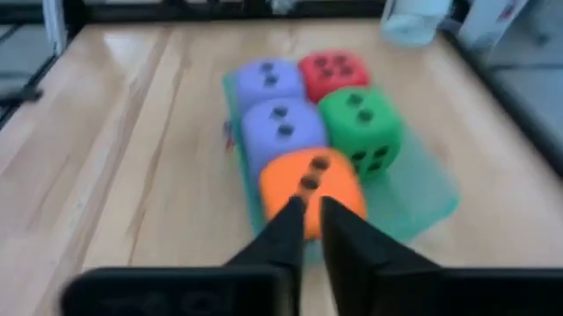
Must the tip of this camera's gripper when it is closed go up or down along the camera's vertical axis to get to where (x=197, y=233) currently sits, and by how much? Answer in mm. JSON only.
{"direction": "down", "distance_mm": 59}

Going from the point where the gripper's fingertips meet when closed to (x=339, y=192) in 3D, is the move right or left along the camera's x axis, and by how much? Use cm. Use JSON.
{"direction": "right", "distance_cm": 3.4}

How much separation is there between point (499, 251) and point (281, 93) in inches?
10.85

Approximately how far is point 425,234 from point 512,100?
0.911ft

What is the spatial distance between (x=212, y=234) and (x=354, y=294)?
25.1 centimetres

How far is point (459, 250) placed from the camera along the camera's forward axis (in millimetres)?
290

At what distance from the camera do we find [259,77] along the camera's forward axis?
1.005 ft

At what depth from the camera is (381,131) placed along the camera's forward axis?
27.4cm

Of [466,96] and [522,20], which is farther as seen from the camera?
[522,20]

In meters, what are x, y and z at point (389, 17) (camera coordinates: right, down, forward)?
(0.198, -0.269, 0.532)

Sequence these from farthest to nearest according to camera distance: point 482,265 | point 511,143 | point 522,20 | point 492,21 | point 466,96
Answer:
point 522,20, point 492,21, point 466,96, point 511,143, point 482,265

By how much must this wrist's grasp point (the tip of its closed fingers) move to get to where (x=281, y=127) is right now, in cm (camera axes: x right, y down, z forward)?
(-1.3, -4.9, 15.7)

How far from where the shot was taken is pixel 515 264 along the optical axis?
281 mm

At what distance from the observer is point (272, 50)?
1.725ft

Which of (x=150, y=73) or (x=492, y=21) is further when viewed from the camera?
(x=492, y=21)

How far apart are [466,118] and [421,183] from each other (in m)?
0.153

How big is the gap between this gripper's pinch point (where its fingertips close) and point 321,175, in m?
0.129

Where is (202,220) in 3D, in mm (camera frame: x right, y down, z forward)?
(-87, 65, 309)

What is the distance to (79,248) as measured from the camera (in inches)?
11.32

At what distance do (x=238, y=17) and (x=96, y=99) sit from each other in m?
0.323

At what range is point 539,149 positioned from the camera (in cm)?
37.0

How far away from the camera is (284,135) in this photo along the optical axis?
10.49 inches

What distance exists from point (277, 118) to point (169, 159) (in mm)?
169

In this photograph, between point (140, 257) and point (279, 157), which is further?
point (140, 257)

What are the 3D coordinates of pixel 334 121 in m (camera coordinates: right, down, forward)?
(0.050, -0.038, 0.279)

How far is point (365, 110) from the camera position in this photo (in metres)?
0.288

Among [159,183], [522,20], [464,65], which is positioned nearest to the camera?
[159,183]
